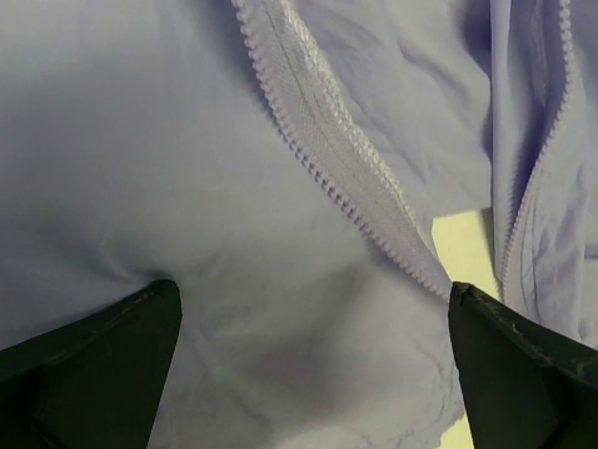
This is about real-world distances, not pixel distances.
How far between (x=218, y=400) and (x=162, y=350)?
0.039 meters

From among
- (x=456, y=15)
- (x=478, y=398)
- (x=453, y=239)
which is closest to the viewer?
(x=478, y=398)

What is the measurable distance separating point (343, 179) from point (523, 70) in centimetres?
8.2

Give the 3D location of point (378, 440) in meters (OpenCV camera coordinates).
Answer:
(0.035, 0.096, 0.212)

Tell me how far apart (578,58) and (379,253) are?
4.38 inches

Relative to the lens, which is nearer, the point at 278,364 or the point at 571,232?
the point at 278,364

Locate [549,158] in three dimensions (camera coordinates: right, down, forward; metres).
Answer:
(0.102, -0.027, 0.194)

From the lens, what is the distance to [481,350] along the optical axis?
11.3 centimetres

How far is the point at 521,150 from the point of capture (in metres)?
0.189

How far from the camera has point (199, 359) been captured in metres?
0.159

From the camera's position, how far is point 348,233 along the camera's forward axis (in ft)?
0.555

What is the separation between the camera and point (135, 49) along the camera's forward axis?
0.124 metres

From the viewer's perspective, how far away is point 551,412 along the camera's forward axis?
76 mm

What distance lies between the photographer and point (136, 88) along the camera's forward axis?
4.99 inches

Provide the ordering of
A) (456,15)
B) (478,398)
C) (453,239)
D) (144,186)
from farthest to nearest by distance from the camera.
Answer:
1. (453,239)
2. (456,15)
3. (144,186)
4. (478,398)

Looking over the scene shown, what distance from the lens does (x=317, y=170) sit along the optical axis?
15.4cm

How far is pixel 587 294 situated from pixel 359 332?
0.145 m

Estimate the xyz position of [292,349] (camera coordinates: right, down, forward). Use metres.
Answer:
(-0.002, 0.045, 0.176)

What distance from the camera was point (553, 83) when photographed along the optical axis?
18.0 centimetres

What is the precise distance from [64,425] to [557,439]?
8.4 centimetres

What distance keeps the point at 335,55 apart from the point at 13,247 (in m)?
0.102

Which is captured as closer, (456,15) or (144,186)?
(144,186)

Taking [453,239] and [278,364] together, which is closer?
[278,364]
